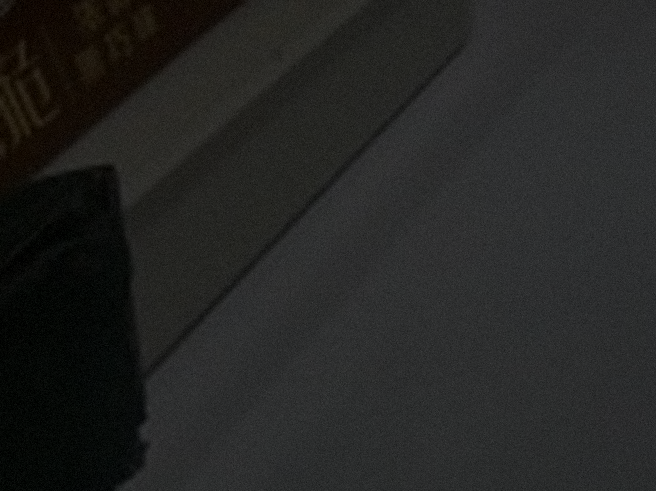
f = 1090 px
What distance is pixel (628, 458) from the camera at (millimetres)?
178 millimetres

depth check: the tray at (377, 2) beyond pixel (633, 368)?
yes

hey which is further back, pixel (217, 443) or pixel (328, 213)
pixel (328, 213)

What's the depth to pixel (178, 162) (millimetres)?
198 millimetres

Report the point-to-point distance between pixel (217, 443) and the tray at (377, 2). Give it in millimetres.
94 millimetres

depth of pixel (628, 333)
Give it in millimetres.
196 millimetres

